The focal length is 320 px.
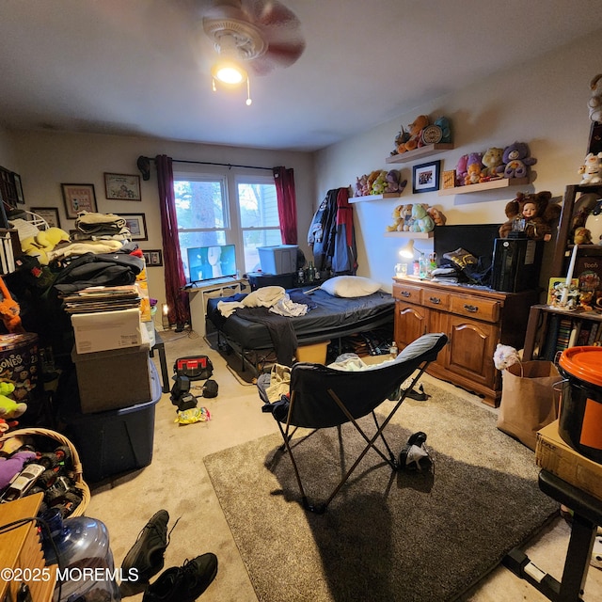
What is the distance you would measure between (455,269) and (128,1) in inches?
113

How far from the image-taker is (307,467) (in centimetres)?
187

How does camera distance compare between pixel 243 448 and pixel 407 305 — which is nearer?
pixel 243 448

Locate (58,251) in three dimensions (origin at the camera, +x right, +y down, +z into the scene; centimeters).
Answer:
(-158, -32, 212)

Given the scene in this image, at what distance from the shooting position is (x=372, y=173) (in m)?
3.94

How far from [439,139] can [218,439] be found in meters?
3.15

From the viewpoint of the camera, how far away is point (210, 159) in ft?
14.9

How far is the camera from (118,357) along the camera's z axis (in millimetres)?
1771

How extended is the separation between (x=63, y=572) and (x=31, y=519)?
15.4 inches

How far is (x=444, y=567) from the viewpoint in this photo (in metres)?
1.30

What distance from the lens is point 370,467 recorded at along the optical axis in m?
1.87

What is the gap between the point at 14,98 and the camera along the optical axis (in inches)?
108

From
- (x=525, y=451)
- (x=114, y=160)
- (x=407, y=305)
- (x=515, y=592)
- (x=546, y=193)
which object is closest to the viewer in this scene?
(x=515, y=592)

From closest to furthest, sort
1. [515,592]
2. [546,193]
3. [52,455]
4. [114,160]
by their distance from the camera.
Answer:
[515,592] < [52,455] < [546,193] < [114,160]

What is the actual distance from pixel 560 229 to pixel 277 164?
3960mm

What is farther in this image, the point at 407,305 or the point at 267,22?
the point at 407,305

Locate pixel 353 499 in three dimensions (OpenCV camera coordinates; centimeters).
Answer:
(27, 101, 165)

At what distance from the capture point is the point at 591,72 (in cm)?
212

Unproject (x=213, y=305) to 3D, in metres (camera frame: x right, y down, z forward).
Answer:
(-0.99, 0.05, 3.67)

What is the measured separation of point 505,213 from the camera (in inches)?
103

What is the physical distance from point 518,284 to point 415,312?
0.89m

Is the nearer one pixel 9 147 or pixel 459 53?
pixel 459 53

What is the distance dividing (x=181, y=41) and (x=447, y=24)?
161 centimetres
